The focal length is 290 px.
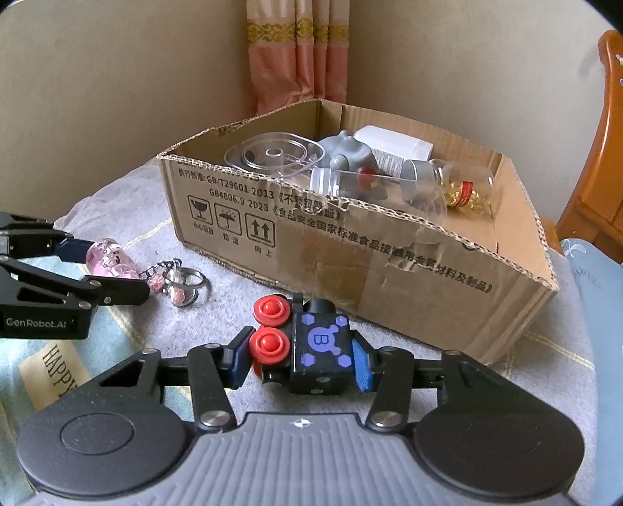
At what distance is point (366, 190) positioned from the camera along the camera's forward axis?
0.718 ft

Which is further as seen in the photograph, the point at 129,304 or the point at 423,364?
the point at 129,304

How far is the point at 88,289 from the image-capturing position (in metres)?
0.127

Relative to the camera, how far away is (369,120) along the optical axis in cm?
31.7

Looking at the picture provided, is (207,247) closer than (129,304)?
No

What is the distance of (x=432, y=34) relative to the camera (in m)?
0.555

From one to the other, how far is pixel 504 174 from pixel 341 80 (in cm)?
55.7

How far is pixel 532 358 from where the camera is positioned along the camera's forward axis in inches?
6.04

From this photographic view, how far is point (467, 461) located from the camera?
0.038 metres

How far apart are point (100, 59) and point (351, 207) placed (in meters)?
0.560

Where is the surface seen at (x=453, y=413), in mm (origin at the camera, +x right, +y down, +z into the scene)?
(35, 34, 53)

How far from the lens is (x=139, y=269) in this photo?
20.1 cm

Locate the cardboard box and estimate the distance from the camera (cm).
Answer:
(389, 273), 14.0 cm

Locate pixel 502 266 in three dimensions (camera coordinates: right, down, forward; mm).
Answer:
(89, 0, 106)

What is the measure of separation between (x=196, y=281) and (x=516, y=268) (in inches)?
7.66

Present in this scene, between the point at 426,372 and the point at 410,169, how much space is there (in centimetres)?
20.8

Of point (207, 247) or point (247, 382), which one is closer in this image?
point (247, 382)

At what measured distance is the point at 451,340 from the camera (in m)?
0.145
